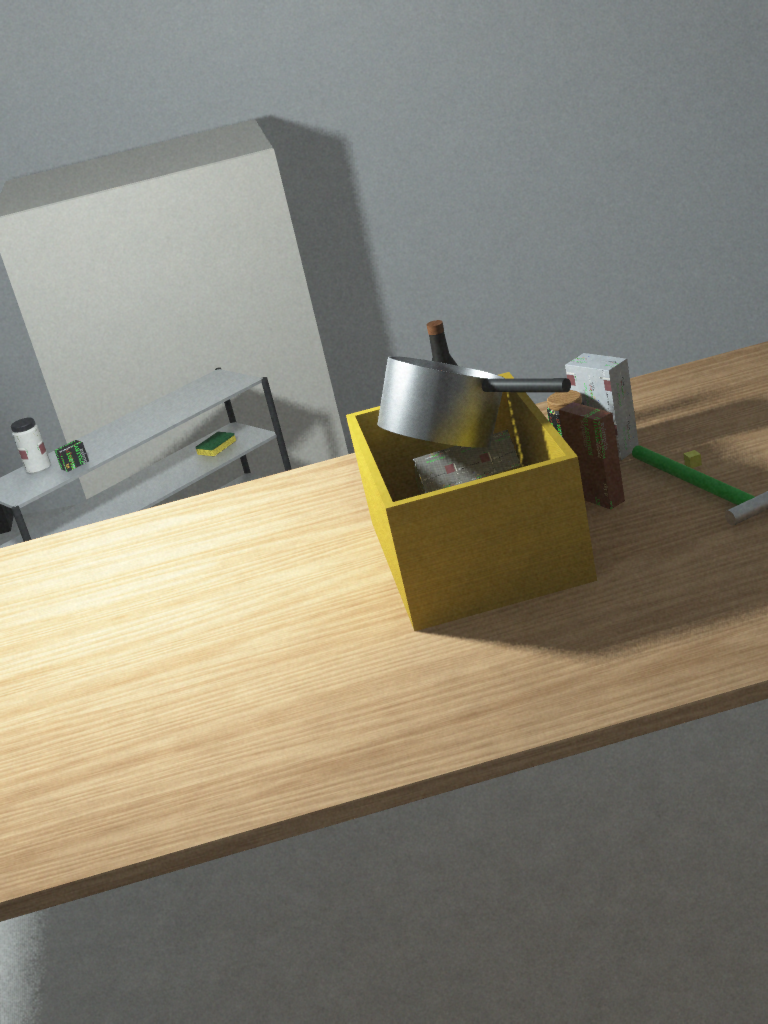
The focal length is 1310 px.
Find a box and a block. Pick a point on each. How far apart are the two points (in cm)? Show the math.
Box: at (594, 452), depth ≈ 223.2 cm
Block: at (692, 459), depth ≈ 233.0 cm
Difference in the image plane ≈ 19.0 cm
Depth difference = 233.0 − 223.2 = 9.8 cm
Straight-line distance = √(difference in the image plane² + depth difference²) = √(19.0² + 9.8²) = 21.4 cm
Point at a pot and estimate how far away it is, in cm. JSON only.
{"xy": [449, 400], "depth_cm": 210.6}
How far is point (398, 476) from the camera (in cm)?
236.2
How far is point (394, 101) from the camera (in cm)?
446.2
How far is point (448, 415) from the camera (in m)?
2.111
